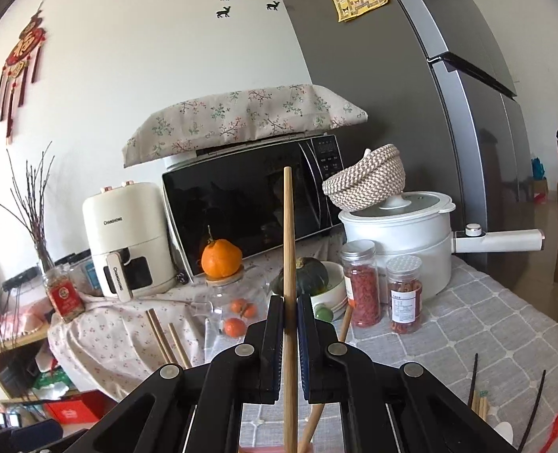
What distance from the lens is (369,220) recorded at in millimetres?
388

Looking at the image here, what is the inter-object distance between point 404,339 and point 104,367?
0.688 m

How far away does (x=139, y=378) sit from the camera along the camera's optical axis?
18.16 inches

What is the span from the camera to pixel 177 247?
0.551 metres

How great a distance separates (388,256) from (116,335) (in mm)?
626

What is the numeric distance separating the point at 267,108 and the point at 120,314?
0.608m

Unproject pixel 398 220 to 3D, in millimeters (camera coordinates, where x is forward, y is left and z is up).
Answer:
(353, -188, 10)

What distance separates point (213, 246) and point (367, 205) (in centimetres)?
29.2

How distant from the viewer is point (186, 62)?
2.430ft

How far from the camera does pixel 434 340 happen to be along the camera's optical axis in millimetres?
289

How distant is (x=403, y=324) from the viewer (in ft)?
1.080

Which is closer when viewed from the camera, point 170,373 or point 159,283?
point 170,373

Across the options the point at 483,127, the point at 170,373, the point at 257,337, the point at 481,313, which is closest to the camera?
the point at 170,373

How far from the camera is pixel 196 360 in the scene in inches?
20.11

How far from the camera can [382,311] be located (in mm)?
407

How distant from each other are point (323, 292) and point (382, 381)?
38.0 cm

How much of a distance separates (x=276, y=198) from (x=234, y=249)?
0.597 feet

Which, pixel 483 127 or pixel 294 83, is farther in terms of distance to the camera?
pixel 294 83

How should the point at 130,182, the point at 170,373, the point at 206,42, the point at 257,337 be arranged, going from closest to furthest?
the point at 170,373 → the point at 257,337 → the point at 130,182 → the point at 206,42

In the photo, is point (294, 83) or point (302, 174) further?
point (294, 83)

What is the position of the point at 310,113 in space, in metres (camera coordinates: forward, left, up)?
(0.555, -0.074, 0.280)

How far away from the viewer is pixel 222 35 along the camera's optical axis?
76.7 centimetres

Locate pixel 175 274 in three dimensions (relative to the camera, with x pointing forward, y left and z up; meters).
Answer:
(0.605, 0.279, -0.126)
